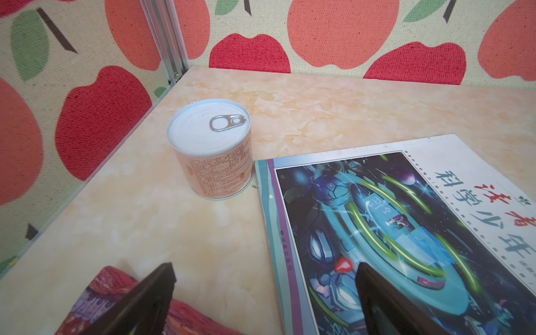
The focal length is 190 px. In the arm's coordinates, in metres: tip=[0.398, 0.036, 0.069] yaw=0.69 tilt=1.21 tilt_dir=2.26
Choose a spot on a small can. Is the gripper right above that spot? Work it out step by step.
Small can: at (209, 129)
Where the gripper would land: (264, 294)
Gap right in the picture ≈ -0.048 m
Gap up in the picture ≈ 0.105 m
Picture right, in the arm's axes = (cos(yaw), sin(yaw)) = (cos(0.69), sin(0.69)) = (0.771, 0.637)
Picture up, in the arm's axes = (-sin(yaw), cos(yaw)) = (-0.637, 0.771)
Move = gap right · picture right + gap up · picture up = -0.048 · (0.771, 0.637) + 0.105 · (-0.637, 0.771) = (-0.104, 0.050) m
Goal = tip + move = (0.398, 0.036) + (-0.104, 0.050) = (0.294, 0.086) m
Distance to move = √((-0.104)² + 0.050²) = 0.115 m
Lined up (within 0.02 m)? 0.115 ≥ 0.02, so no
